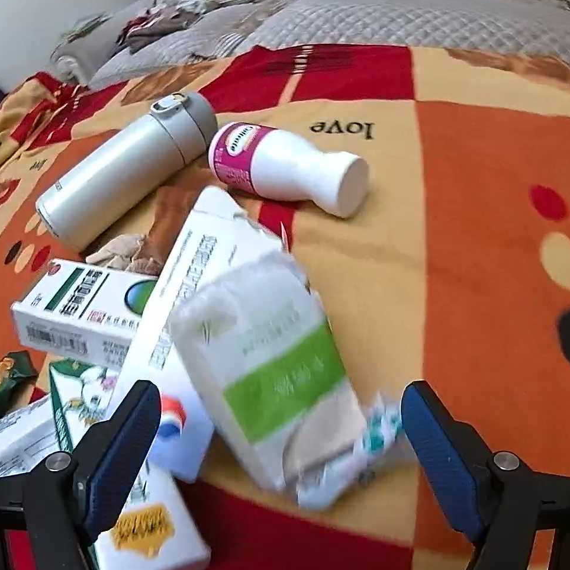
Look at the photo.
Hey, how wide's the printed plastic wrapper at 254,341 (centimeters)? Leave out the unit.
5.2
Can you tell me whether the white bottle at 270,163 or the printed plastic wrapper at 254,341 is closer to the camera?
printed plastic wrapper
